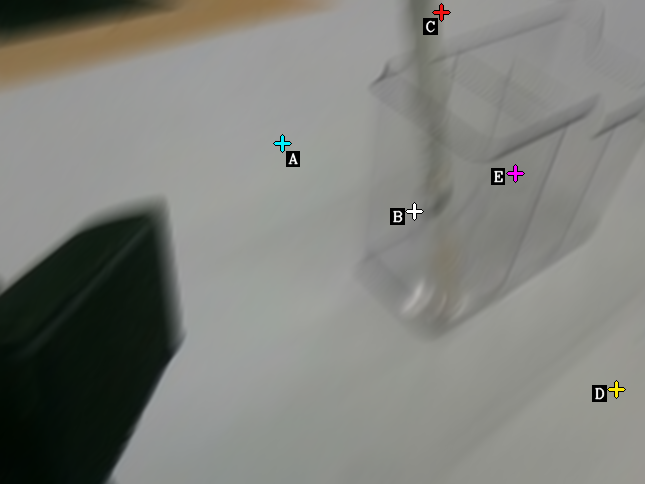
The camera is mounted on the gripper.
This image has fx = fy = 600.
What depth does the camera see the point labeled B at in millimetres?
About 241 mm

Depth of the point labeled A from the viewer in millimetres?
About 368 mm

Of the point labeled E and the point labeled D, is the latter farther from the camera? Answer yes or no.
Yes

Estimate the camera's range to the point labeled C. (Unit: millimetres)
About 506 mm

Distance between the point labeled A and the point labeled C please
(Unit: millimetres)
About 231 mm

